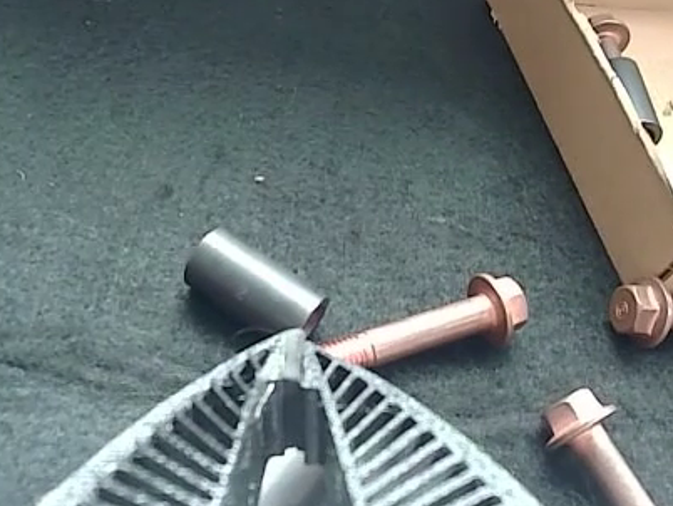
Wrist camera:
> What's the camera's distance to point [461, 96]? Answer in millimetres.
~258 mm
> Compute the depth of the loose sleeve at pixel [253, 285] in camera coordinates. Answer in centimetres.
~18.0 cm
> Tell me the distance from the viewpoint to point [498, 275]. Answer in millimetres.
~213 mm
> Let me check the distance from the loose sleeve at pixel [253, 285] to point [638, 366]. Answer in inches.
~4.3 in
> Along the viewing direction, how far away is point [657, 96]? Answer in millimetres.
~280 mm
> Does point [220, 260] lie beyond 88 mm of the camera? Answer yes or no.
yes
